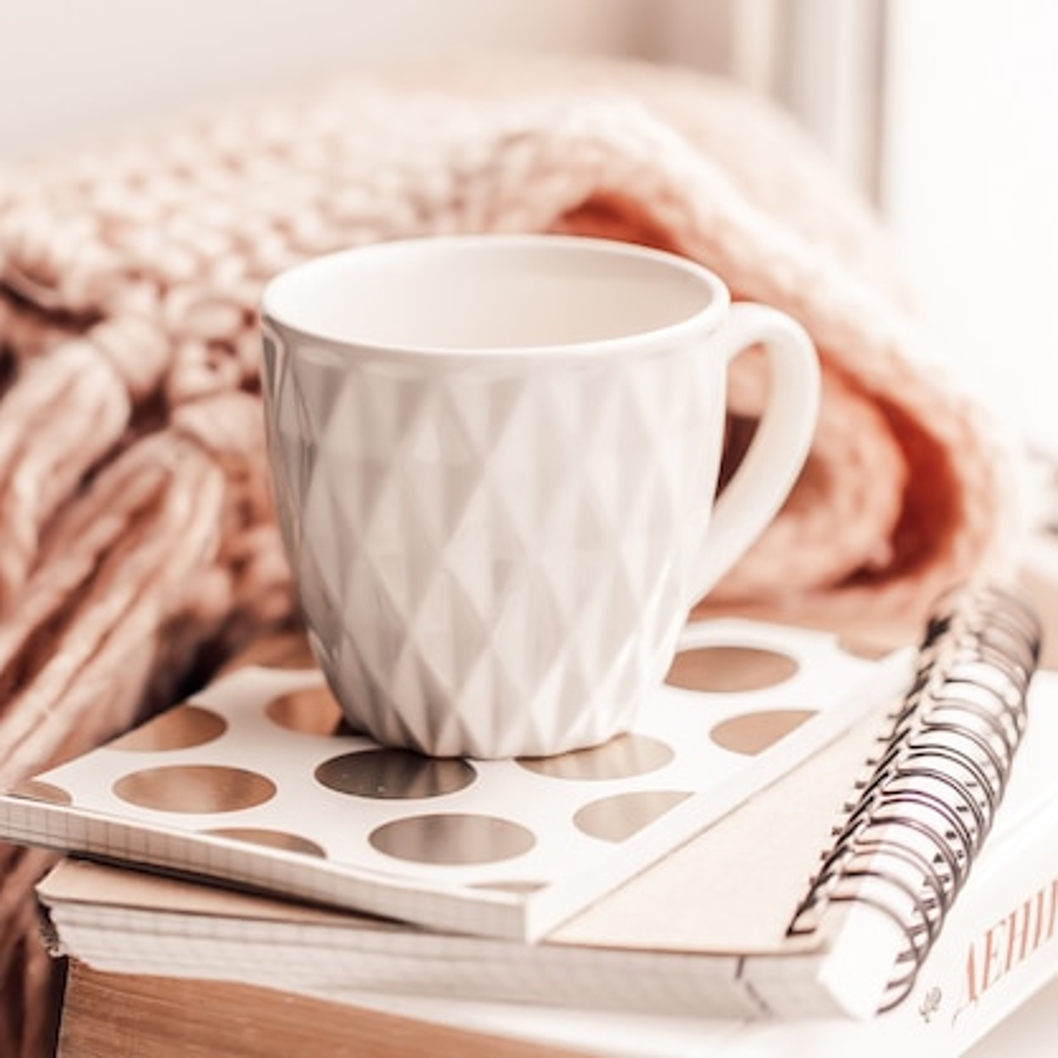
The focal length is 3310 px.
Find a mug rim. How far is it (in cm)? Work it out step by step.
Position in the image: (498, 351)
Opposite edges: (260, 295), (726, 300)
Size in pixels = √((726 - 260)² + (300 - 295)²) = 466 px
Physical size ≈ 9.1 cm
Depth = focal length · physical size / size in pixels = 3310 · 9.1 / 466 = 64.6 cm
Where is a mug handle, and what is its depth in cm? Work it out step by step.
Position in the image: (767, 442)
Opposite edges: (696, 602), (790, 318)
Size in pixels = √((790 - 696)² + (602 - 318)²) = 299 px
Physical size ≈ 6.2 cm
Depth = focal length · physical size / size in pixels = 3310 · 6.2 / 299 = 68.6 cm
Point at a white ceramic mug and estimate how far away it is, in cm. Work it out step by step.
Position in the image: (516, 475)
Opposite edges: (343, 709), (673, 257)
Size in pixels = √((673 - 343)² + (709 - 257)²) = 560 px
Physical size ≈ 11.0 cm
Depth = focal length · physical size / size in pixels = 3310 · 11.0 / 560 = 65.0 cm
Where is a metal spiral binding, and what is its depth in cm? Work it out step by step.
Position in the image: (937, 777)
Opposite edges: (881, 1011), (1008, 589)
Size in pixels = √((1008 - 881)² + (1011 - 589)²) = 441 px
Physical size ≈ 8.6 cm
Depth = focal length · physical size / size in pixels = 3310 · 8.6 / 441 = 64.5 cm
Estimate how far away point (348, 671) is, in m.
0.670
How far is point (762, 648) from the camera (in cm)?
71.6
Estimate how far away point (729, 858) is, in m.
0.628
